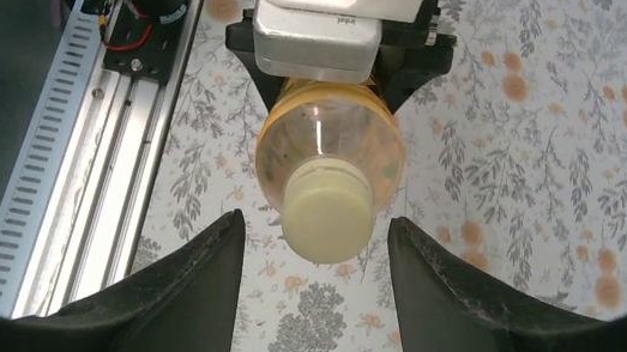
Suppose the image is rotated 180 degrees. Which of the bottle at x=331, y=146 or the pale yellow cap at x=327, y=216 would end up nearer the top edge? Answer: The pale yellow cap
Plotting raw top-origin pixel (x, y) centers on a standard y-up chart, which point sits nearer the chart's bottom, the pale yellow cap at x=327, y=216 or the bottle at x=331, y=146? Answer: The bottle
